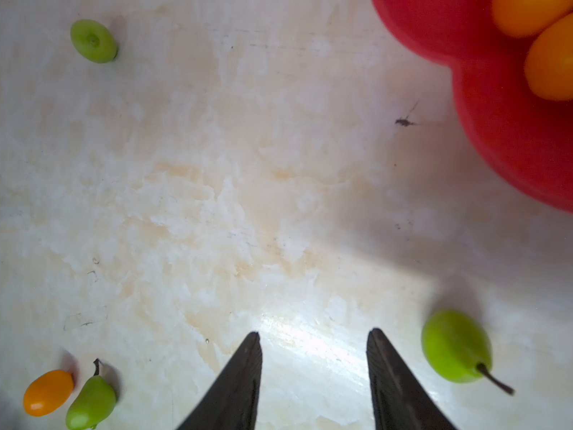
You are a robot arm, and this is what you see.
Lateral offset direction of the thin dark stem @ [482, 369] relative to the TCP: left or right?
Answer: I'm going with right.
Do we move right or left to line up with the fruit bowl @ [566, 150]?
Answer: The answer is right.
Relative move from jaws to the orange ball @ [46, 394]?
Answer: It needs 9.6 inches to the left, 6.2 inches down and 2.6 inches forward.
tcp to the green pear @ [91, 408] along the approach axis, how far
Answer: The green pear @ [91, 408]: 2.0 inches.
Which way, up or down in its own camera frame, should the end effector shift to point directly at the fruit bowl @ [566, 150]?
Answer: Up, as the camera sees it.
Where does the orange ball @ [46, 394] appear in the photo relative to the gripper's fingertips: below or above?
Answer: In the photo, the orange ball @ [46, 394] is below the gripper's fingertips.
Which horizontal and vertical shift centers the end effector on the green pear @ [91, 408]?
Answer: 7.3 inches to the left and 5.8 inches down in the tool frame.
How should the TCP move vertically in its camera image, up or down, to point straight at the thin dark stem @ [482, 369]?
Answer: Nudge it down.
